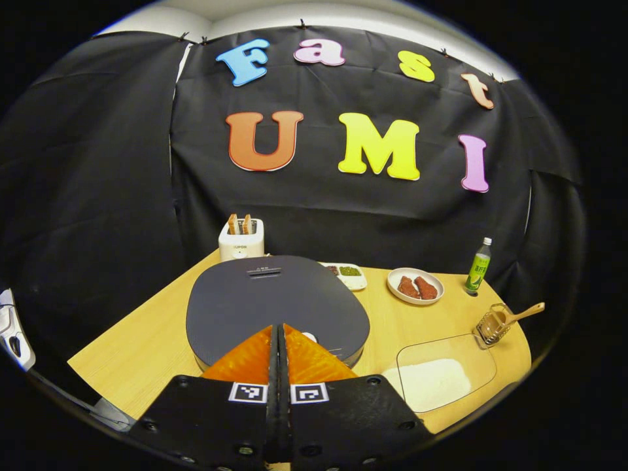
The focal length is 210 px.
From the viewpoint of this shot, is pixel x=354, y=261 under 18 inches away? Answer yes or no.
No
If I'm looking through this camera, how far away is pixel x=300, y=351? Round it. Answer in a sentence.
From the look of it, pixel x=300, y=351 is 4 inches from the camera.
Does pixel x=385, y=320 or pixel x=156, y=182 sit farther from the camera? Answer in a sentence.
Between pixel x=385, y=320 and pixel x=156, y=182, the one lying at greater depth is pixel x=156, y=182.
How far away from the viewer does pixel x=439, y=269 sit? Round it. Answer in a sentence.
In this image, the depth of pixel x=439, y=269 is roughly 33 inches.
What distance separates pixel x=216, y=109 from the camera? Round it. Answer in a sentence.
Pixel x=216, y=109 lies at roughly 25 inches from the camera.
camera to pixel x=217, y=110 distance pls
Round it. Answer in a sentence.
The estimated depth of pixel x=217, y=110 from the camera is 25 inches.
